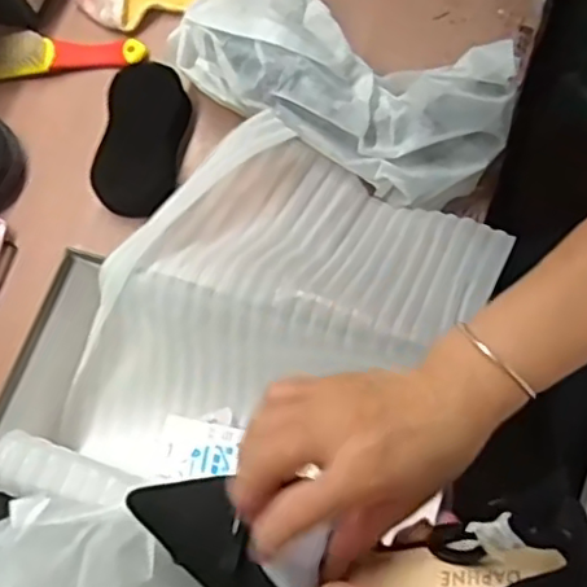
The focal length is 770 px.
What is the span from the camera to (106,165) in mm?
656

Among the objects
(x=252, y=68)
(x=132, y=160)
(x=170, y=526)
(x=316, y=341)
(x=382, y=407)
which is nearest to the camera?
(x=382, y=407)

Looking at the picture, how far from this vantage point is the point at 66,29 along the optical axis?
0.710m

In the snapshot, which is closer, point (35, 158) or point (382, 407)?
point (382, 407)

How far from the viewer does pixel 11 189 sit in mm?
646

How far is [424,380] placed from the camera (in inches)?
16.13

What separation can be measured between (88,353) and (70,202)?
0.157 metres

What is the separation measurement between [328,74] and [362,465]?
0.336m

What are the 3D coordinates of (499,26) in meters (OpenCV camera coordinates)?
(0.186, -0.242, 0.669)

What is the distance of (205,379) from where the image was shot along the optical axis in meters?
0.583

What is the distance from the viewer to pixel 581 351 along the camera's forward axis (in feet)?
1.295

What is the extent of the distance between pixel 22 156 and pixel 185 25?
0.179 metres

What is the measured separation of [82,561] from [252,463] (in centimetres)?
15.1

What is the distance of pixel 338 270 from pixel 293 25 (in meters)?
0.200

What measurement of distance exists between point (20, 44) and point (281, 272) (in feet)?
1.126

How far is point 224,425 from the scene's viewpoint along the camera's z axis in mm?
592

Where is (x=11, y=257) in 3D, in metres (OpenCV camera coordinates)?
(-0.230, -0.031, 0.658)

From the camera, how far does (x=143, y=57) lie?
0.690 meters

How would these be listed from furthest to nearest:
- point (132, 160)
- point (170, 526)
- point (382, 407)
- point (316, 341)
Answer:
point (132, 160)
point (316, 341)
point (170, 526)
point (382, 407)

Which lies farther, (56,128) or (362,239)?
(56,128)

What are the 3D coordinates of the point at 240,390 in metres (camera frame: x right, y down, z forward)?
(-0.038, 0.072, 0.587)

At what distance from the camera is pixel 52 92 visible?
0.697 metres

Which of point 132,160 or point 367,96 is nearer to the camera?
point 367,96
